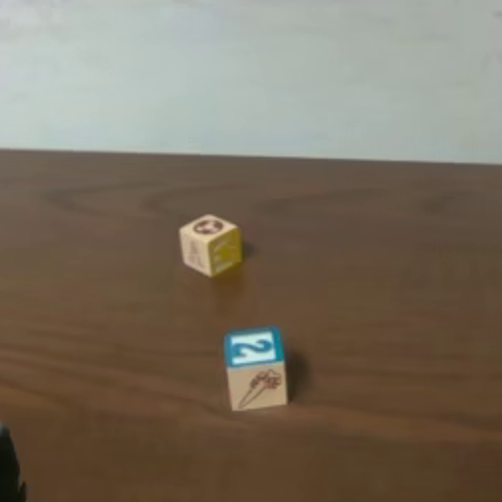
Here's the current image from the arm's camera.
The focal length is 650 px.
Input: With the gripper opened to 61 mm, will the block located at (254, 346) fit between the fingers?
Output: Yep
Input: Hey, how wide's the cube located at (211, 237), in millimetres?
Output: It's about 40 mm across.
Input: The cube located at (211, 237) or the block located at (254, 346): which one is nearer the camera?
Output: Looks like the block.
